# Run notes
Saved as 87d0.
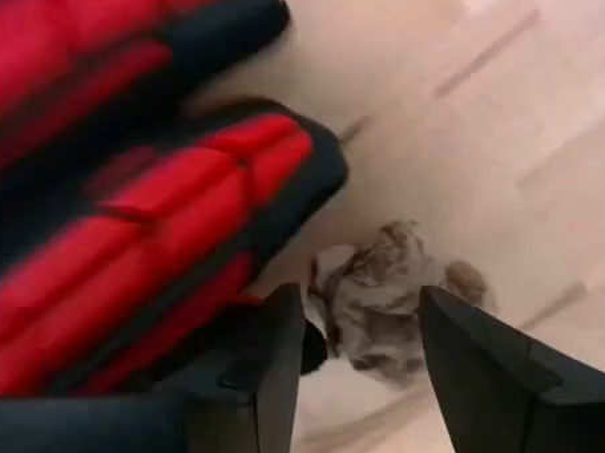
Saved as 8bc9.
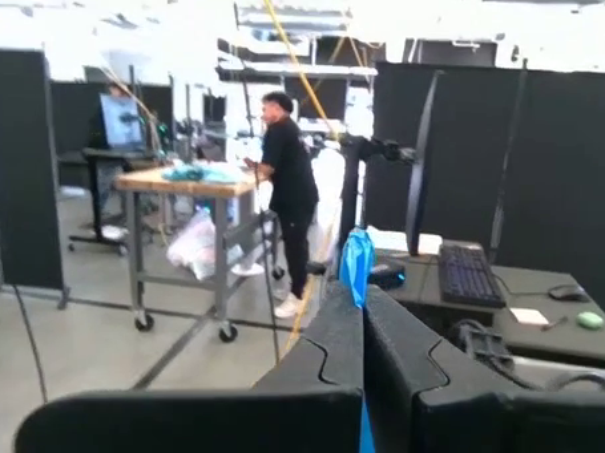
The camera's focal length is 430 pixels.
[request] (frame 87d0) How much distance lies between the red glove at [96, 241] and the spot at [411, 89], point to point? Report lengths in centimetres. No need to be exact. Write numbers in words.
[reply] Nine centimetres.
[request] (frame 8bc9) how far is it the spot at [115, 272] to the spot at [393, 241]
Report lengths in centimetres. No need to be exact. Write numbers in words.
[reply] Three hundred twenty centimetres.
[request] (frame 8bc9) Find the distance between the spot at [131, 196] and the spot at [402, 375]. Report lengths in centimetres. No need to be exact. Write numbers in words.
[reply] Three hundred one centimetres.
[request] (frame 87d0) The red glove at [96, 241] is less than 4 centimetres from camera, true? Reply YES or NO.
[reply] NO.
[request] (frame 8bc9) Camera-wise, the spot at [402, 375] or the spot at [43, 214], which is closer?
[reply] The spot at [402, 375].
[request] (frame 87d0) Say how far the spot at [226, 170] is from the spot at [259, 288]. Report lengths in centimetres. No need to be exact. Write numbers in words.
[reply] Seven centimetres.
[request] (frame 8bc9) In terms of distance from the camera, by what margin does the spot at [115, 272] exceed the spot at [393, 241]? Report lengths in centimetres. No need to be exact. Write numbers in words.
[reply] Two hundred forty-six centimetres.
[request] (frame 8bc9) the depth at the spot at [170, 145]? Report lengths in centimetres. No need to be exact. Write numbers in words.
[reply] Four hundred fifty-eight centimetres.
